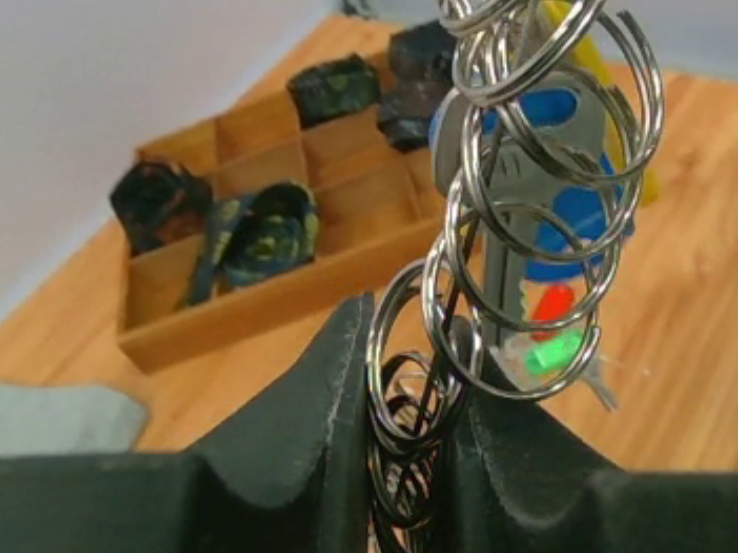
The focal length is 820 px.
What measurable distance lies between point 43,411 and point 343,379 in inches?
24.67

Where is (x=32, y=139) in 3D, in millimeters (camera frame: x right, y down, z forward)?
(-316, -129, 781)

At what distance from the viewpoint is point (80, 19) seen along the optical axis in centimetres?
77.9

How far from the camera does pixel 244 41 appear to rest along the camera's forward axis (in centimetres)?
92.2

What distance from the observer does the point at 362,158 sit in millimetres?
759

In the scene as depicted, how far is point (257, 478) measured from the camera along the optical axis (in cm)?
7.5

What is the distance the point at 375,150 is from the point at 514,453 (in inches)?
26.75

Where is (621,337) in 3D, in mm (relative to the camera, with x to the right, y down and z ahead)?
(172, 41, 555)

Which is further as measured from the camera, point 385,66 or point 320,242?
point 385,66

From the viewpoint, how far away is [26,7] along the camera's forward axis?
73.8 centimetres

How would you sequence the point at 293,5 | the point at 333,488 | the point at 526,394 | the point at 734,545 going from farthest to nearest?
the point at 293,5 → the point at 526,394 → the point at 333,488 → the point at 734,545

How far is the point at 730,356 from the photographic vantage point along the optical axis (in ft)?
1.70

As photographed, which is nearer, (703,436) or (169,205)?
(703,436)

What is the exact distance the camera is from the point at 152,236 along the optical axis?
707 mm

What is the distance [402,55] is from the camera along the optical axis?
2.359 ft

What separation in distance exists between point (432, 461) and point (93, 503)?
0.205ft

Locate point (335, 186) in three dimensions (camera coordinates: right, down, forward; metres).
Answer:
(-0.028, -0.077, 0.693)

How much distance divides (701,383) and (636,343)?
0.05 metres

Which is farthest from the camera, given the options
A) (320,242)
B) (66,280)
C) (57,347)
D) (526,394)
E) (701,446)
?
(66,280)

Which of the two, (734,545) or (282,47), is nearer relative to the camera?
(734,545)

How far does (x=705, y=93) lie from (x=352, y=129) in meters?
0.31

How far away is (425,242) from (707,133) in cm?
24.8

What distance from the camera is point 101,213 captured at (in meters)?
0.86
